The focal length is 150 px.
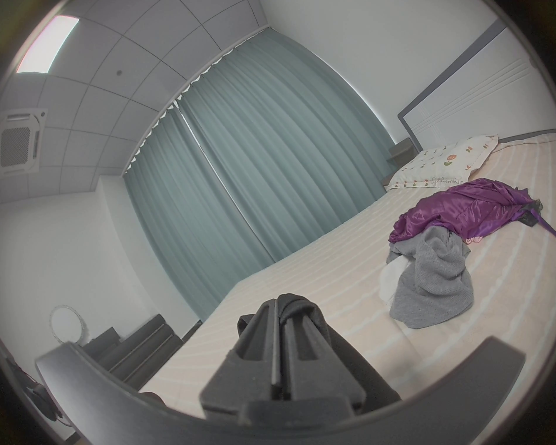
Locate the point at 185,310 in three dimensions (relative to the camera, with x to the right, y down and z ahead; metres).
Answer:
(-1.396, 1.331, 1.878)

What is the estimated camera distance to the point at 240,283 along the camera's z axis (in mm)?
1296

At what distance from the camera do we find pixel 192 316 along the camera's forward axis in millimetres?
1925

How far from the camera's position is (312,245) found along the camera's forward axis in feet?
3.54

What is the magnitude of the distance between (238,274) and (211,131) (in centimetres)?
168.3

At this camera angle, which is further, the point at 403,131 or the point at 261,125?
the point at 261,125

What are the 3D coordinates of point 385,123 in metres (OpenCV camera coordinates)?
(1.023, -0.941, 1.109)

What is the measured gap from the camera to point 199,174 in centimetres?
159.5

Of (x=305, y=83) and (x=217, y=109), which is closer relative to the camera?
(x=305, y=83)

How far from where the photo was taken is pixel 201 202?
1.65 metres

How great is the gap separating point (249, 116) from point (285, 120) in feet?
1.29

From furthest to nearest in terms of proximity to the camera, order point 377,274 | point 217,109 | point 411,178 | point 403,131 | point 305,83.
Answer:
point 217,109, point 305,83, point 403,131, point 411,178, point 377,274

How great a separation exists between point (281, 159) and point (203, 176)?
0.91 m

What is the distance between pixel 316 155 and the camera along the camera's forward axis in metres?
1.34

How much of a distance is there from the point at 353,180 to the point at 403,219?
112.0 cm

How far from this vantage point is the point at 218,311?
35.19 inches

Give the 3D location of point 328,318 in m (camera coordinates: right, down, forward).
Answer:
(0.136, 0.256, 0.357)

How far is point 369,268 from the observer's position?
0.43m

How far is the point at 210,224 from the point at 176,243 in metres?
0.69

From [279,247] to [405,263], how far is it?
129.6cm

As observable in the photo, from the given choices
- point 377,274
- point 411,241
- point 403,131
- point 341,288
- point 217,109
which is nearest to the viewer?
point 411,241

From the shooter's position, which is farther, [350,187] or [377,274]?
[350,187]

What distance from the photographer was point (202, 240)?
1724mm
